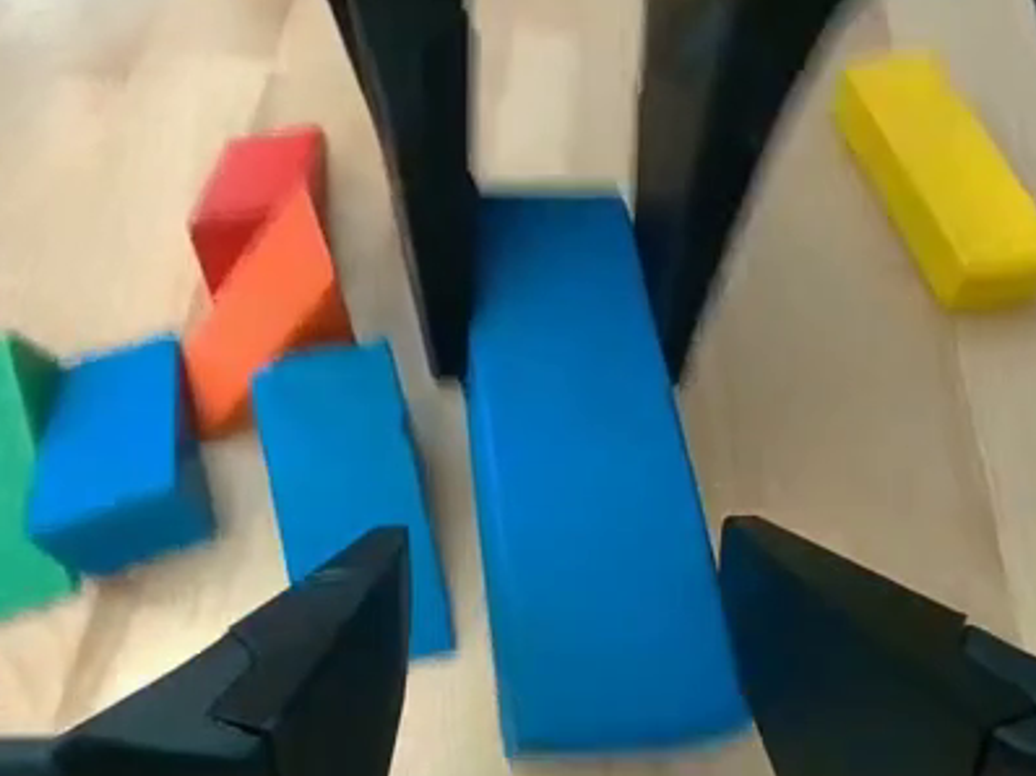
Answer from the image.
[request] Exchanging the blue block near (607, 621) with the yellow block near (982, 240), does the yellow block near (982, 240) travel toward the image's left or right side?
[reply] left
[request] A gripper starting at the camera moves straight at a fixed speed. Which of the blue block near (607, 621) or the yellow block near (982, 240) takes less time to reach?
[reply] the blue block
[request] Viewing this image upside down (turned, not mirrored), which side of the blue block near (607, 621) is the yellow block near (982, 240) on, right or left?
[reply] left
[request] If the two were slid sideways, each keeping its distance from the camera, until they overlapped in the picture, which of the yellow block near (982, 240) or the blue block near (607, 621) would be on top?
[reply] the blue block
